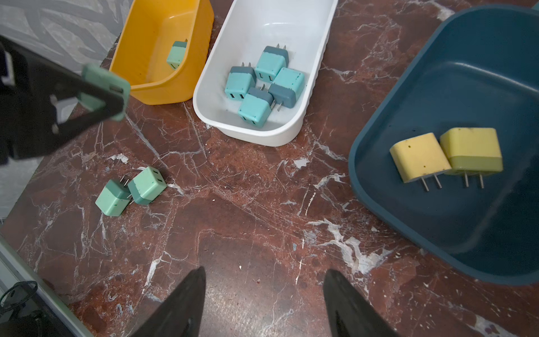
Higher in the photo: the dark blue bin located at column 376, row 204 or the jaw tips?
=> the dark blue bin located at column 376, row 204
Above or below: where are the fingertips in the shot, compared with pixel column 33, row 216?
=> below
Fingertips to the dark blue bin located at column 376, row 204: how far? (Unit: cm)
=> ~13.4 cm
